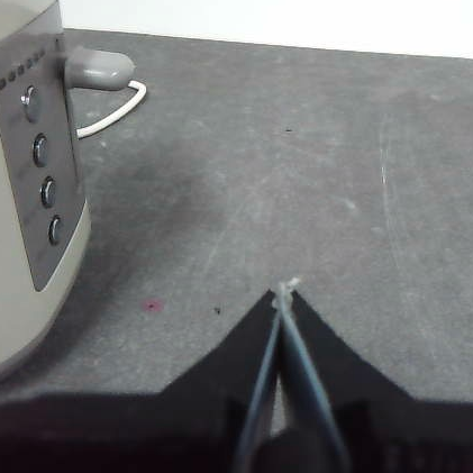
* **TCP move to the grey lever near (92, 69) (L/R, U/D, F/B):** 9 centimetres to the left, 4 centimetres up and 13 centimetres forward
